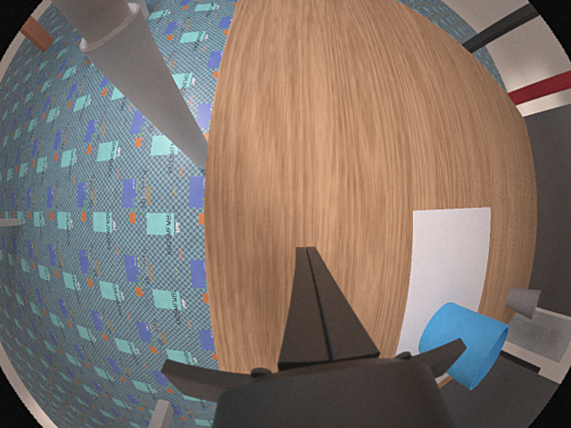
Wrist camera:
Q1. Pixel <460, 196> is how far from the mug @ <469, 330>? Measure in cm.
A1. 16.7 cm.

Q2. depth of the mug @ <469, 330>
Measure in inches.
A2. 5.1 in.

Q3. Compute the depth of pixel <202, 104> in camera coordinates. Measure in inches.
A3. 31.0 in.

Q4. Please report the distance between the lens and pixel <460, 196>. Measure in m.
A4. 0.193 m.

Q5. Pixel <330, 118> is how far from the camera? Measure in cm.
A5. 15.7 cm.

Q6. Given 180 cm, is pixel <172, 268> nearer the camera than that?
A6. Yes.

